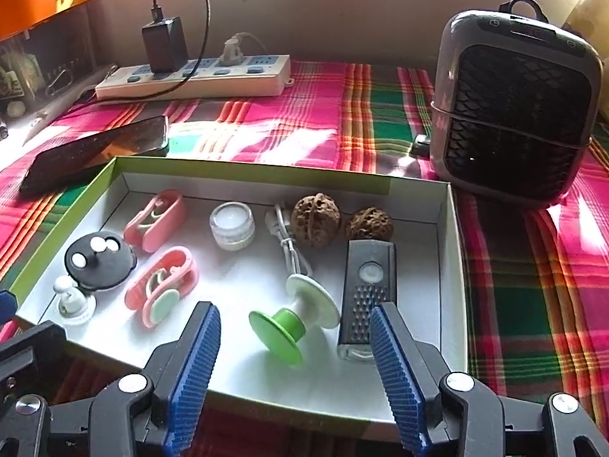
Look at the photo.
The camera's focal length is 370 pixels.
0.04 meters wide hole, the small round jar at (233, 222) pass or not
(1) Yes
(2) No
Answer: 1
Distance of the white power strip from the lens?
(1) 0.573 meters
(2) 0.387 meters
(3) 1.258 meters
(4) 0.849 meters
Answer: 2
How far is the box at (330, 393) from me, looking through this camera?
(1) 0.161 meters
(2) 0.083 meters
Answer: 1
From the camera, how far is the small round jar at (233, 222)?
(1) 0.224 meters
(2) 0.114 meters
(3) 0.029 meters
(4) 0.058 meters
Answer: 1
